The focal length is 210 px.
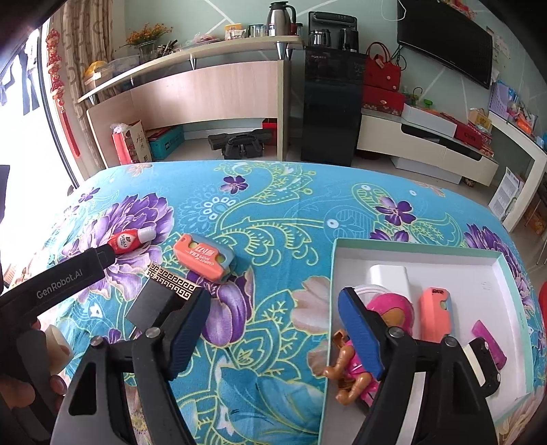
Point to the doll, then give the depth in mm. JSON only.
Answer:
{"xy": [356, 373], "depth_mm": 109}

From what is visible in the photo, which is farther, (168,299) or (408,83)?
(408,83)

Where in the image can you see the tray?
(513,342)

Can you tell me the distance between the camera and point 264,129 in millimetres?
1259

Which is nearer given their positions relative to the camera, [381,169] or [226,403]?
[226,403]

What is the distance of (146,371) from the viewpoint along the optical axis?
49mm

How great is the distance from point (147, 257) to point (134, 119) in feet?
5.279

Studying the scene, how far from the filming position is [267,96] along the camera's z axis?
3.598ft

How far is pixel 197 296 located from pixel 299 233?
6.66 inches

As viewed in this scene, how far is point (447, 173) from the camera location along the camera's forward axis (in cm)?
109.8

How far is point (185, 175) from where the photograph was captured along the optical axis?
34.5cm

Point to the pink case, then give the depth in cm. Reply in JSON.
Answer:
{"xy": [436, 313], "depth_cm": 14.5}

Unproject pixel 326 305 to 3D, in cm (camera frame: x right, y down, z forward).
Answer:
(5.1, 6.7, 18.9)

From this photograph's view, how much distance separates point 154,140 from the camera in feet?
3.990

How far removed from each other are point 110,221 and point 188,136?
5.125 feet

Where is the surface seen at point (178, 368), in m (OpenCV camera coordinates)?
(-0.036, 0.051, 0.063)

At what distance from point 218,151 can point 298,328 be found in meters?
1.395

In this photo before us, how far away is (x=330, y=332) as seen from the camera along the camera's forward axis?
0.143 m

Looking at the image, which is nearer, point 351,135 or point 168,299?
point 168,299

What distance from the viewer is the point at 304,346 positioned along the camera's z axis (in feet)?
0.534
